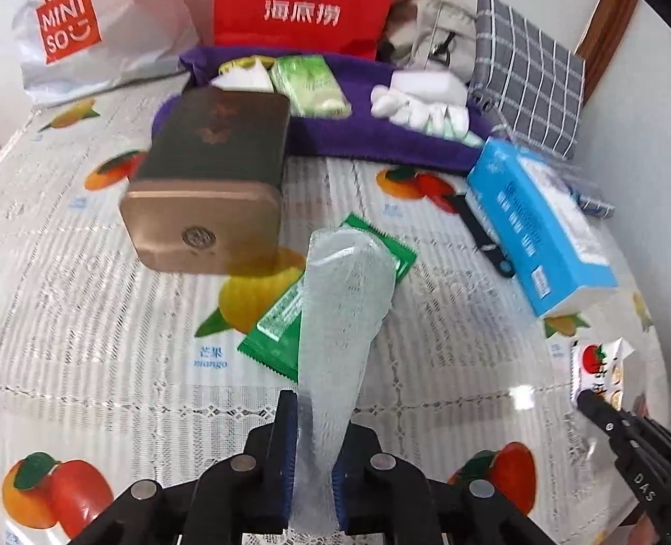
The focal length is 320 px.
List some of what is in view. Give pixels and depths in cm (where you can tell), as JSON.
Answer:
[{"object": "green tissue pack", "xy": [309, 86], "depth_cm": 25.7}, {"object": "green packet", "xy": [283, 321], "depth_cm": 16.5}, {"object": "translucent white mesh pouch", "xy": [342, 332]}, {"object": "checked cushion", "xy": [530, 70]}, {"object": "fruit-print tablecloth", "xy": [105, 352], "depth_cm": 13.5}, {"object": "red bag", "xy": [305, 2]}]

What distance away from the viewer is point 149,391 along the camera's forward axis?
0.428 ft

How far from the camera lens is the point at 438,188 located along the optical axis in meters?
0.280

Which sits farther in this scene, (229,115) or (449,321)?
(449,321)

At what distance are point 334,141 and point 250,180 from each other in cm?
13.3

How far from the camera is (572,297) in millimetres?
195

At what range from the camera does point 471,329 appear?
19.8 centimetres

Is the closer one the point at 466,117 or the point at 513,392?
the point at 513,392

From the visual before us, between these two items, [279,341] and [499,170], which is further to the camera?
[499,170]

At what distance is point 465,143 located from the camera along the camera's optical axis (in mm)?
269

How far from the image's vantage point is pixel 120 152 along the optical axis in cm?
22.5

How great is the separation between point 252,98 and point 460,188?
8.09 inches

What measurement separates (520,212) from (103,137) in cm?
38.1

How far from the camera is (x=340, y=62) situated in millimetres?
362

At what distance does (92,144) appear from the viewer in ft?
0.744

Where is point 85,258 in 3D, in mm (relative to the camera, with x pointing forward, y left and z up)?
(163, 161, 16)

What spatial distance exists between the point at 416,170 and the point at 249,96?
6.50 inches

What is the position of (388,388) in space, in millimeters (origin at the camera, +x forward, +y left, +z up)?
(162, -29, -61)
